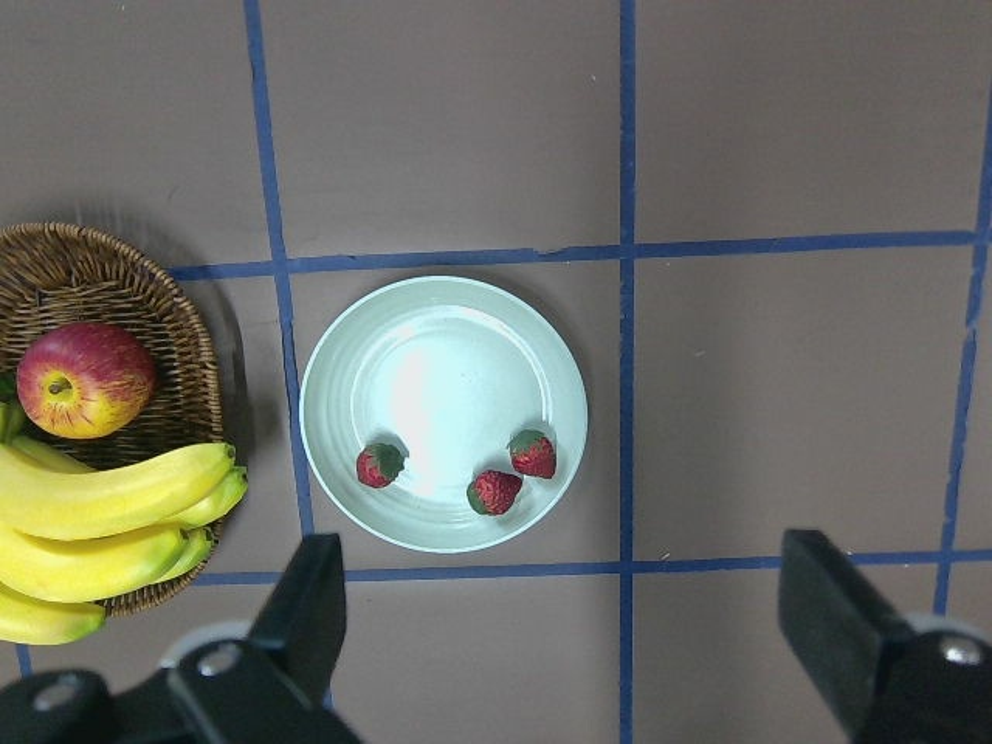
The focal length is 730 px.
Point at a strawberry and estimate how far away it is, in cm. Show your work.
Pixel: (493, 489)
Edge pixels: (481, 513), (501, 473)
Span in the image = sqrt((501 - 481)**2 + (513 - 473)**2) = 45 px
Physical span ~ 3.1 cm
Distance = focal length * physical span / span in the image = 730 * 3.1 / 45 = 50.3 cm
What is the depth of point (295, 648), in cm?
11.3
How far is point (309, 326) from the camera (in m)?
0.51
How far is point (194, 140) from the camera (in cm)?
47.9
